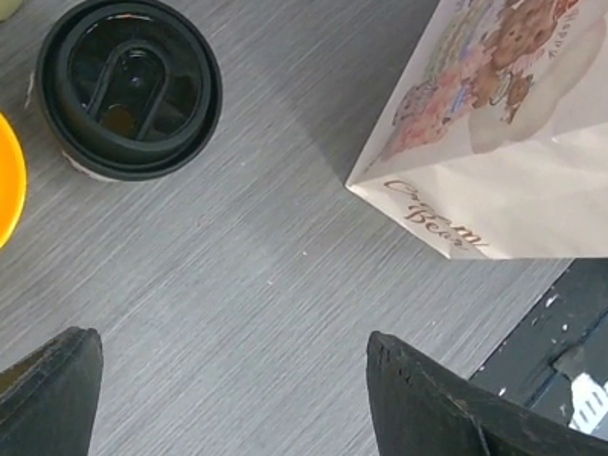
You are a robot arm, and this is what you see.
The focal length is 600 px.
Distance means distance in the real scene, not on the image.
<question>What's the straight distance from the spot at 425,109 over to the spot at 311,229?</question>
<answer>about 11.4 cm</answer>
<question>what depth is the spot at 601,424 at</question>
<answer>about 55.0 cm</answer>
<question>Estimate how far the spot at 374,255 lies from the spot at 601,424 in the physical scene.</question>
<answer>about 27.8 cm</answer>
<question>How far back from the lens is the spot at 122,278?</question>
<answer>about 38.2 cm</answer>
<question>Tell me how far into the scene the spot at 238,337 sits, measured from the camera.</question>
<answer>about 41.4 cm</answer>
